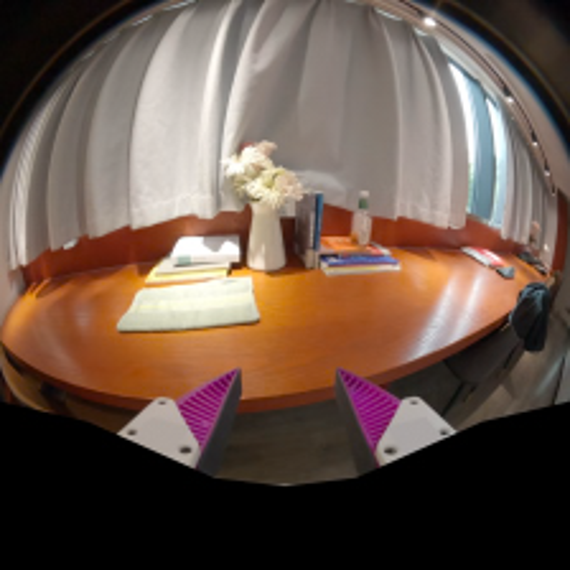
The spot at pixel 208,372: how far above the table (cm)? 0.0 cm.
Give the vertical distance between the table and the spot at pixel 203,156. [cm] 36.2 cm.
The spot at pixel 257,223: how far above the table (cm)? 14.5 cm.
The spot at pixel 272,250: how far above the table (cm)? 6.5 cm.
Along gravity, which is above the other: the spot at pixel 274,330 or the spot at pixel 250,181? The spot at pixel 250,181.
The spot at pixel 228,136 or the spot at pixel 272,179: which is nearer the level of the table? The spot at pixel 272,179.
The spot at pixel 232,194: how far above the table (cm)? 24.0 cm.
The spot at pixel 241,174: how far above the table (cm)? 29.9 cm.
